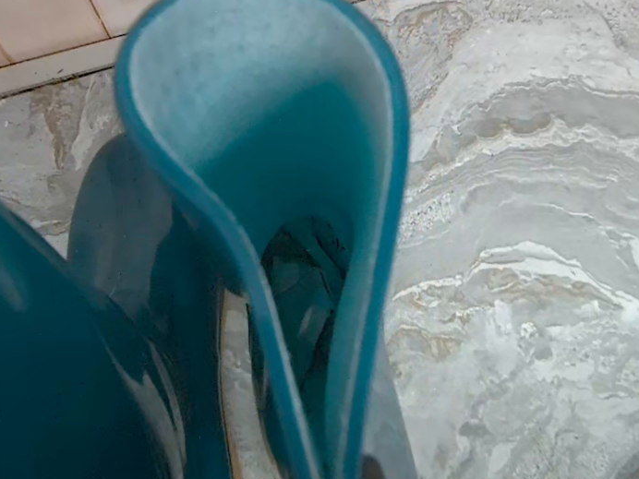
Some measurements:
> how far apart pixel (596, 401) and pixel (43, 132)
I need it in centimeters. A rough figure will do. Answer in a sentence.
Going straight from pixel (596, 401) to pixel (43, 132) covers 36 centimeters.
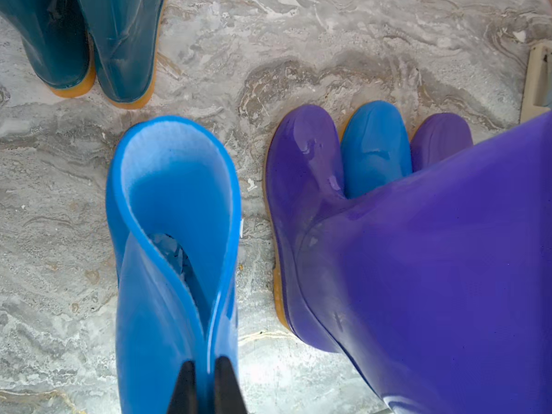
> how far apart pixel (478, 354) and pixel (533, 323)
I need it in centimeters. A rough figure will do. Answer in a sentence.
Going straight from pixel (478, 354) to pixel (533, 323) covers 2 centimeters.
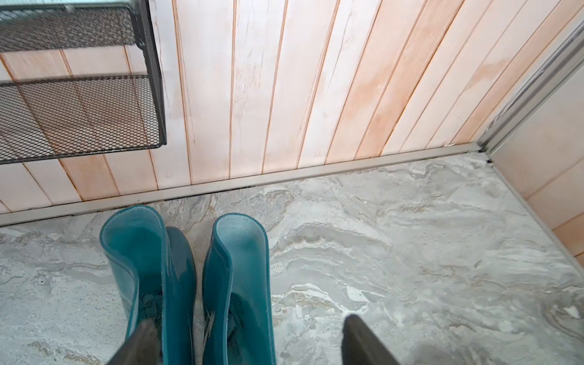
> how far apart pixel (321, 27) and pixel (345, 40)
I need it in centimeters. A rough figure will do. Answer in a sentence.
Going straight from pixel (321, 27) to pixel (345, 40) covers 5 centimeters.
